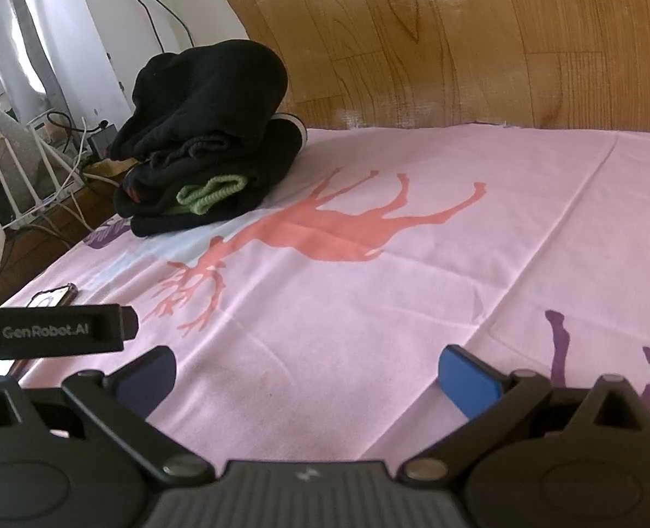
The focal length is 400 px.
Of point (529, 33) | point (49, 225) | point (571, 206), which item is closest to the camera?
point (571, 206)

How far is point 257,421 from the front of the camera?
163mm

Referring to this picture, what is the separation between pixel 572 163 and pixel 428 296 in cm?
18.7

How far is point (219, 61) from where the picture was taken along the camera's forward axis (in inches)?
14.38

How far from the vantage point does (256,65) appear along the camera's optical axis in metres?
0.374

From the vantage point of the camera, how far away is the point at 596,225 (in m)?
0.205

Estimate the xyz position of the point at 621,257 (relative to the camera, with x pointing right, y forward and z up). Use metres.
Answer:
(0.161, 0.174, 0.003)

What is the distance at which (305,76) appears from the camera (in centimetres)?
53.1

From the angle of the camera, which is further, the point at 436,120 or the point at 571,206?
the point at 436,120

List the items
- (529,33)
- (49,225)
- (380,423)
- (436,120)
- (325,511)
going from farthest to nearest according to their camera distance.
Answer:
(49,225)
(436,120)
(529,33)
(380,423)
(325,511)

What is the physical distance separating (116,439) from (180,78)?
1.329 ft

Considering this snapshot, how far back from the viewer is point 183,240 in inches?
13.96

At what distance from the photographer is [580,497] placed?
0.144 feet

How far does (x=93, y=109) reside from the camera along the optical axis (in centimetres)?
81.3

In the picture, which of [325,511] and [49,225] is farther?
[49,225]

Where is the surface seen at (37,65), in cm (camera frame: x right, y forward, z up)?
(-89.1, 90.1, 61.9)

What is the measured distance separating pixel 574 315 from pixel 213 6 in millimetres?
700

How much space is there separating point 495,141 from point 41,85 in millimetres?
1283

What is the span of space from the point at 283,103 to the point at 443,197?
39.3 centimetres

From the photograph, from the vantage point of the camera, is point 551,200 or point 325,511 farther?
point 551,200

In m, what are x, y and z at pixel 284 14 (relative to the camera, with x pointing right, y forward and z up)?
(-0.054, 0.482, 0.349)

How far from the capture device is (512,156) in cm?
31.1
